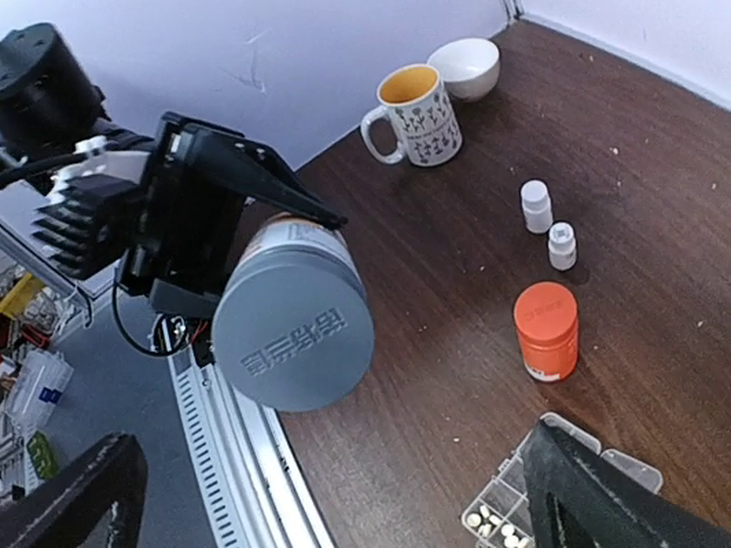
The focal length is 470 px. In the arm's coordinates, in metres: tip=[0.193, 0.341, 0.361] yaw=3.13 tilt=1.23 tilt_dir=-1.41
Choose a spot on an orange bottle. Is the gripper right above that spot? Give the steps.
Orange bottle: pixel (547, 322)
Spot straight below the gripper: (507, 534)
Gap right in the image ≈ 0.069 m
Gap up in the image ≈ 0.145 m
Image right, in the arm's axes = (cos(yaw), sin(yaw)) = (cos(3.13), sin(3.13)) = (-1.000, 0.012)
Image up, in the arm's axes = (-sin(yaw), cos(yaw)) = (-0.012, -1.000)
Move = gap right × image right + gap up × image up = 0.069 × (-1.000, 0.012) + 0.145 × (-0.012, -1.000) = (-0.071, -0.144) m
Target = tip + move = (0.193, 0.341) + (-0.071, -0.144) = (0.122, 0.197) m
Distance to move = √((-0.071)² + (-0.144)²) = 0.161 m
Lined up (within 0.02 m)? 0.161 ≥ 0.02, so no
